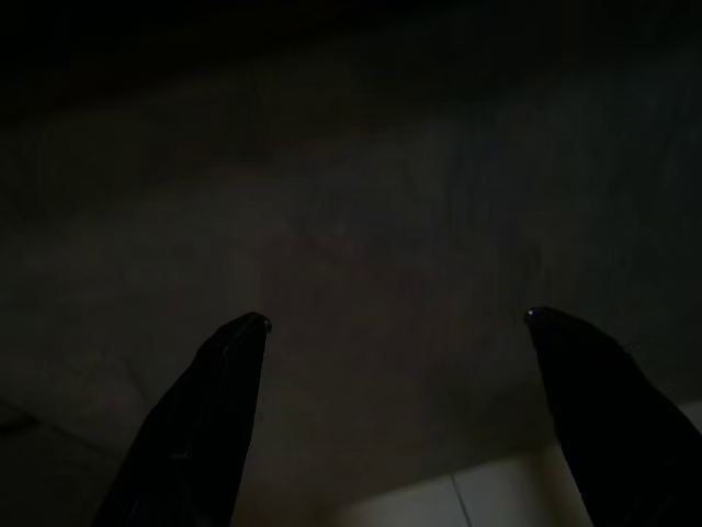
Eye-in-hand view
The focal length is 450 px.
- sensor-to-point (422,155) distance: 0.201 metres
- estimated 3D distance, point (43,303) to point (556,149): 0.265 metres
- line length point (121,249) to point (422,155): 0.145 metres
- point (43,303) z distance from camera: 0.220 metres
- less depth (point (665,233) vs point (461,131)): point (461,131)
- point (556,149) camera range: 0.217 metres
